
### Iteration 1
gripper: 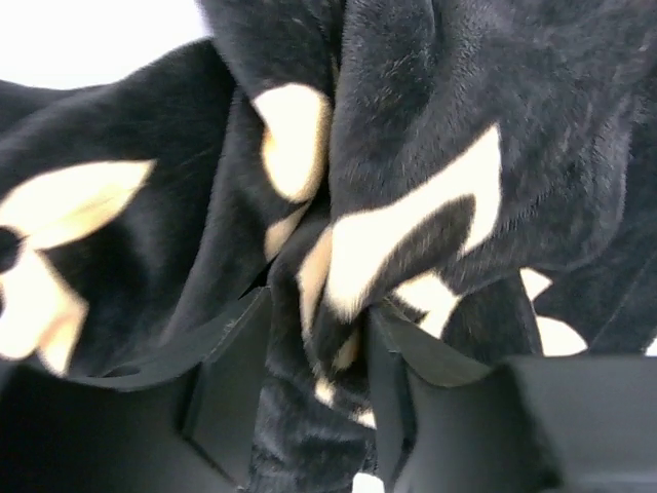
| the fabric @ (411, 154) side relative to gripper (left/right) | right |

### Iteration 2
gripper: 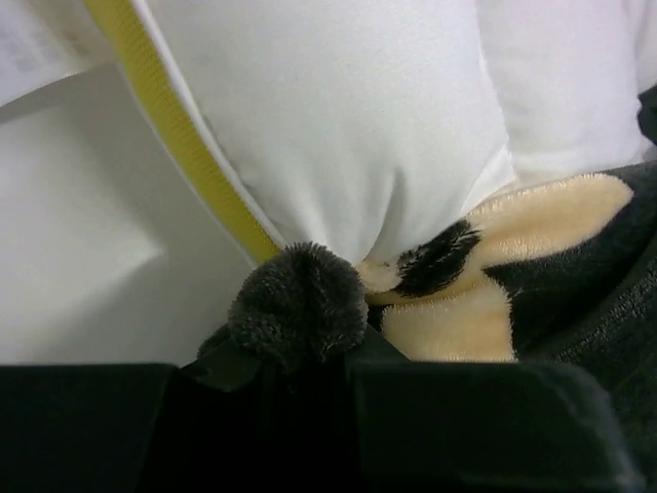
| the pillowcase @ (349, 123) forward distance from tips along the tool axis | 2.9 cm |

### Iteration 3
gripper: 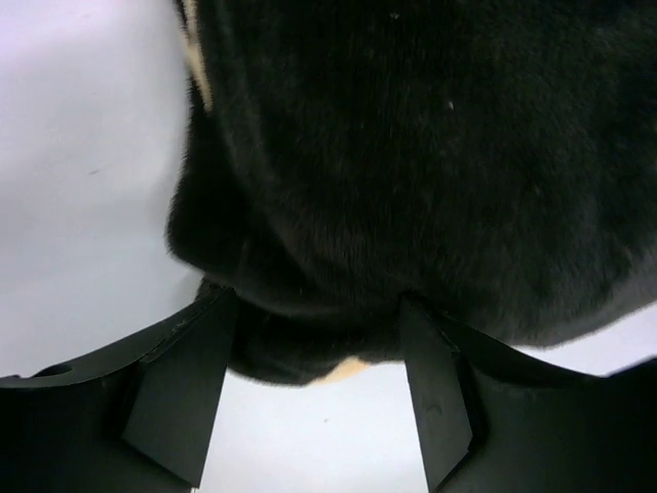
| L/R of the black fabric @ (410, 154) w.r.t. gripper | right |
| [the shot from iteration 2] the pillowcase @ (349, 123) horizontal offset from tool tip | right: 1.2 cm |
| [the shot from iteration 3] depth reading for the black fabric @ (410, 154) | 12.9 cm |
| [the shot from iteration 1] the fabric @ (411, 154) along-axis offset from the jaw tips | 2.4 cm |
